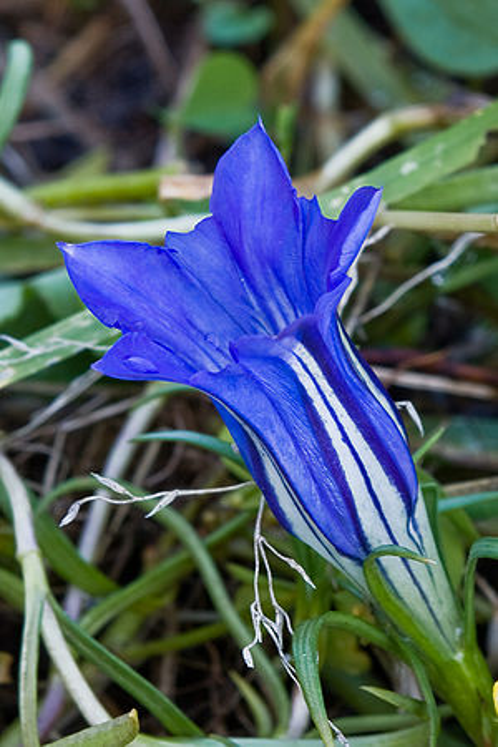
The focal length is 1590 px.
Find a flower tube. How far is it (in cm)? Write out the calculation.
Position in the image: (274, 362)
Edges: (195, 233), (449, 646)
Apparent size = √((449 − 195)² + (646 − 233)²) = 485 px
True size ≈ 4.4 cm
Distance = focal length × true size ÷ apparent size = 1590 × 4.4 ÷ 485 = 14.4 cm
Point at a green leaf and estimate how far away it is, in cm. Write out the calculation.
Position in the image: (126, 678)
Edges: (52, 606), (198, 736)
Apparent size = √((198 − 52)² + (736 − 606)²) = 195 px
True size ≈ 2.0 cm
Distance = focal length × true size ÷ apparent size = 1590 × 2.0 ÷ 195 = 16.3 cm
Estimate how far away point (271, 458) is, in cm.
14.4
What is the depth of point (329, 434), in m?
0.144
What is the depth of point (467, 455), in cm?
20.3
